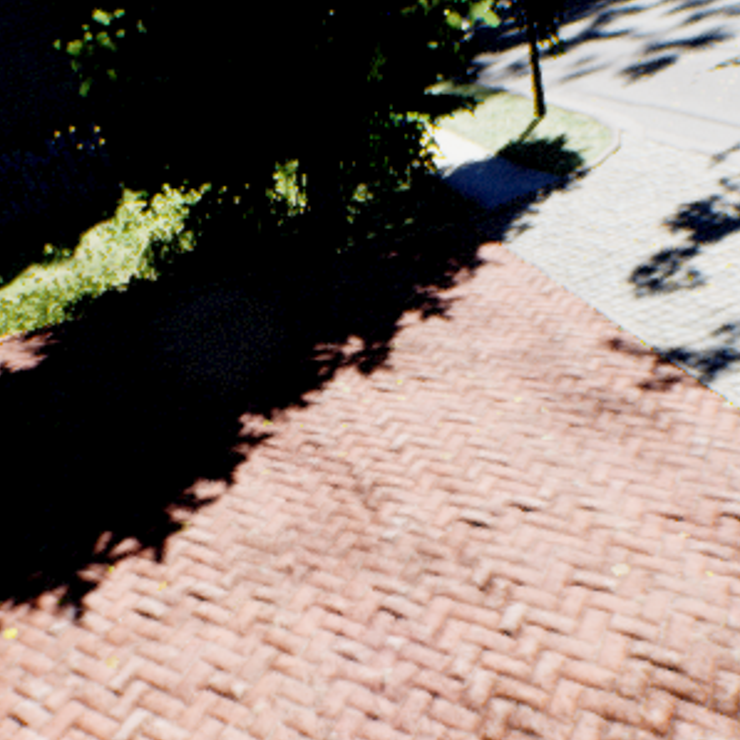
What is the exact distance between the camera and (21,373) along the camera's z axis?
10.3 meters

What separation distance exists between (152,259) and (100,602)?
8677mm

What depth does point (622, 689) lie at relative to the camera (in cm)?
470

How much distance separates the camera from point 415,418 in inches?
310

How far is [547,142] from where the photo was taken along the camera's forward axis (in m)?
15.2

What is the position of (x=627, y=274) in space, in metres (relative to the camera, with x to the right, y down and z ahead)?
(3.00, -1.03, 10.04)

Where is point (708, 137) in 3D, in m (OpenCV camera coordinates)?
(5.13, -3.42, 13.45)

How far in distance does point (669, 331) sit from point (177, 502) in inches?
210

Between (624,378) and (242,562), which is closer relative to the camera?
(242,562)

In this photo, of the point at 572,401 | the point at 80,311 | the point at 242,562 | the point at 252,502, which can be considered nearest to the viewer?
the point at 242,562

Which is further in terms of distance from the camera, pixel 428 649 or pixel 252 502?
pixel 252 502

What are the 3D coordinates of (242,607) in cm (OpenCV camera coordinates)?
(-97, 180, 569)

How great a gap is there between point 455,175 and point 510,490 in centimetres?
948

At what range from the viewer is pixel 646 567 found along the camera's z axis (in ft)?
18.5

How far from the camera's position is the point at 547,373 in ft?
27.4

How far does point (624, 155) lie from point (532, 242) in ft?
10.3

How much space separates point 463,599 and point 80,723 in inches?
108

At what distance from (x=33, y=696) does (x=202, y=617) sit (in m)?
1.30

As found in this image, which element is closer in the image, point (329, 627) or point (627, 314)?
point (329, 627)

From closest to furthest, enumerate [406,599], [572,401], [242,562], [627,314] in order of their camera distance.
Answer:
1. [406,599]
2. [242,562]
3. [572,401]
4. [627,314]

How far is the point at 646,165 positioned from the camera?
13.0 metres

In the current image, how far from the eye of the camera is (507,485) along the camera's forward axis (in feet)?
22.0

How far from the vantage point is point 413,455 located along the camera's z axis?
7.28 m
